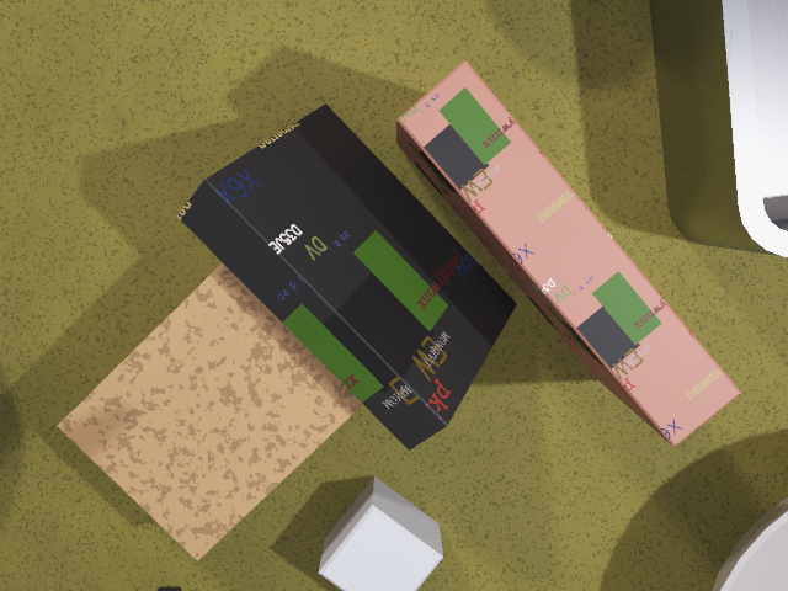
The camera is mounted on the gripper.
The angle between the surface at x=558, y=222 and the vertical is 90°.
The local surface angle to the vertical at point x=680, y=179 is 0°.
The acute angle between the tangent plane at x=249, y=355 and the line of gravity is 90°.
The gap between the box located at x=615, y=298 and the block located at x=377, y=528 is 10 cm.
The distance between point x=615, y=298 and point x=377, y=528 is 14 cm.
